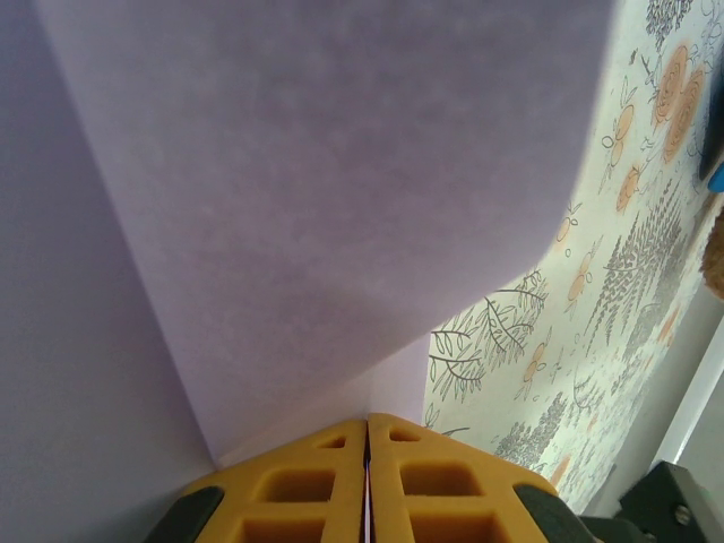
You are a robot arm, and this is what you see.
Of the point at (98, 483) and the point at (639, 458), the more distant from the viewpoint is the point at (639, 458).
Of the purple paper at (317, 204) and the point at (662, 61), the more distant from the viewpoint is the point at (662, 61).
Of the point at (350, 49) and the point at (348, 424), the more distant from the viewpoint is the point at (348, 424).
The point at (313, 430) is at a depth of 0.084 meters.
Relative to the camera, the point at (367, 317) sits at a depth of 0.083 meters.
